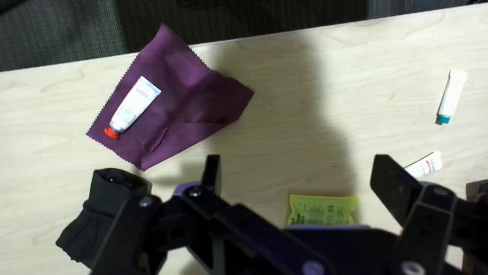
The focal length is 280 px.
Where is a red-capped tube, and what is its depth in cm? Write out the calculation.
Position in the image: (135, 104)
Endpoints: (109, 137), (151, 83)
Size in the image = √((151 - 109)² + (137 - 83)²) = 68 px
Real size ≈ 8.8 cm
Depth = focal length · real size / size in the image = 280 · 8.8 / 68 = 36.2 cm
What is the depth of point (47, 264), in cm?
40.3
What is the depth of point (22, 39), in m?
1.05
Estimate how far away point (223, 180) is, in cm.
38.6
